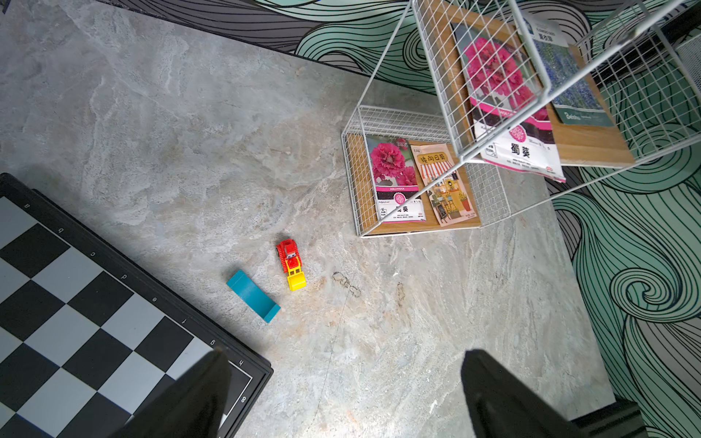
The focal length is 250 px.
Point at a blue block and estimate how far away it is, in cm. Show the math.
Pixel: (254, 297)
Opposite edges: (233, 276), (274, 316)
Span in pixels = √((274 - 233)² + (316 - 276)²) = 57 px
Physical span ≈ 7.5 cm
Depth = focal length × physical span / span in pixels = 250 × 7.5 / 57 = 32.9 cm
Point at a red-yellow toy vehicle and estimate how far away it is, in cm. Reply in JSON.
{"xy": [288, 253], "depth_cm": 36.0}
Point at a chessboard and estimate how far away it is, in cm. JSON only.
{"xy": [103, 336], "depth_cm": 25.7}
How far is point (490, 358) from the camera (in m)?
0.09
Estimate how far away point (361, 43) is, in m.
0.53
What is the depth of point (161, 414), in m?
0.06
